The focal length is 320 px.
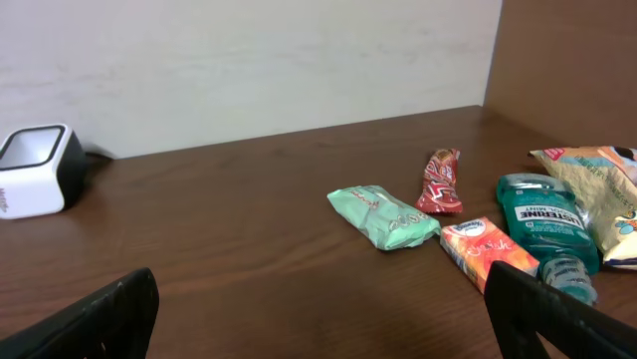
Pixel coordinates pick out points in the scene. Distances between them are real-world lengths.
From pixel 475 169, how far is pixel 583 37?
26.3cm

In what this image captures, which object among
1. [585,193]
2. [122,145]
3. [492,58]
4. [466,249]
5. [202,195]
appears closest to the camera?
[466,249]

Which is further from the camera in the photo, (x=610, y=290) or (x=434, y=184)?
(x=434, y=184)

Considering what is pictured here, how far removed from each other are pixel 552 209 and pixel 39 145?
2.065 feet

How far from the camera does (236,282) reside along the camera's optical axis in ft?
1.019

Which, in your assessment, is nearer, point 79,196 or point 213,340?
point 213,340

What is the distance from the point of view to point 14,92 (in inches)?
18.84

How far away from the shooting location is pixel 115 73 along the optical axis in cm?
49.4

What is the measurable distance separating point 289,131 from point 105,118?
30.5cm

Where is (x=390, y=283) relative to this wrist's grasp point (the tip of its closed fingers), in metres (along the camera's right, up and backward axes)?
(0.070, -0.063, -0.204)

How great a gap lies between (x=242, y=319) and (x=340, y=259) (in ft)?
0.361

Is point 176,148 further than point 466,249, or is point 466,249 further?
point 176,148

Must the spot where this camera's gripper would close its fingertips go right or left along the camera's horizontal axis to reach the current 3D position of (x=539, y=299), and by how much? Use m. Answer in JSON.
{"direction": "right", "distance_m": 0.051}

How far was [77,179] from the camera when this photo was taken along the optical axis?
0.467 m

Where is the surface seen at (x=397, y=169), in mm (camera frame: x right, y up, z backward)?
(120, 13, -473)

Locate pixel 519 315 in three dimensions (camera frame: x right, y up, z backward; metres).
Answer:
(0.051, -0.034, -0.080)

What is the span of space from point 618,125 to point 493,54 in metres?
0.247

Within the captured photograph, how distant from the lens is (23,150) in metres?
0.427

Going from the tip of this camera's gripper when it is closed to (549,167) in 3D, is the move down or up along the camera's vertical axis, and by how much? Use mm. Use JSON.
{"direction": "up", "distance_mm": 49}

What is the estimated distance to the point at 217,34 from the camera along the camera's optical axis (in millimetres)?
498

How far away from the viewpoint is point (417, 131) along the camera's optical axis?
581 mm

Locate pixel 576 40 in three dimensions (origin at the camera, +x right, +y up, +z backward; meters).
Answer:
(0.398, 0.210, -0.488)

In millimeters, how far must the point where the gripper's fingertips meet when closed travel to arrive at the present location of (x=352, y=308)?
203

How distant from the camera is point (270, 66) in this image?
0.538 metres

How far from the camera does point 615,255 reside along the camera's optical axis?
0.289m

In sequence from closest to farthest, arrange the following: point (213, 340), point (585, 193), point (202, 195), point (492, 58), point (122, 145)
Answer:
point (213, 340) → point (585, 193) → point (202, 195) → point (122, 145) → point (492, 58)

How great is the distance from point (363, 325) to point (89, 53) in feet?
1.733
